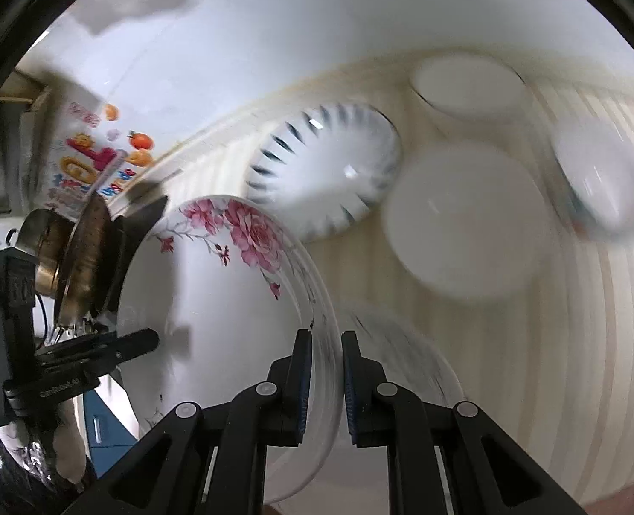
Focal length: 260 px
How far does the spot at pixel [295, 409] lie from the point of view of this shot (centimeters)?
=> 6.5 centimeters
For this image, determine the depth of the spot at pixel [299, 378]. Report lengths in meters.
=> 0.077 meters
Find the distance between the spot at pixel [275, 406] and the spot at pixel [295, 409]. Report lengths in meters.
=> 0.007 meters
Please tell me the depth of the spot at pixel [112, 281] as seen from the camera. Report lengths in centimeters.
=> 38.9 centimeters
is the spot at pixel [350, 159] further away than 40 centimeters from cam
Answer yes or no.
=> no
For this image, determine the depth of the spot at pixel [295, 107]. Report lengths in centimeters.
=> 33.2 centimeters
